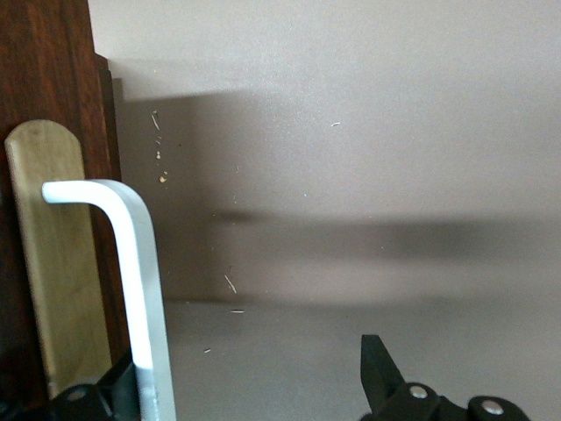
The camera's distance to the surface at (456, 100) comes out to 23 cm.
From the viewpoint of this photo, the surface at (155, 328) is 12 cm away.
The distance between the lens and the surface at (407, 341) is 26 cm.
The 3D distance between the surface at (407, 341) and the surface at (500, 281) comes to 8 cm.
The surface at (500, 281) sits 24 cm from the camera.
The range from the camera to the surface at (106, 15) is 26 cm.
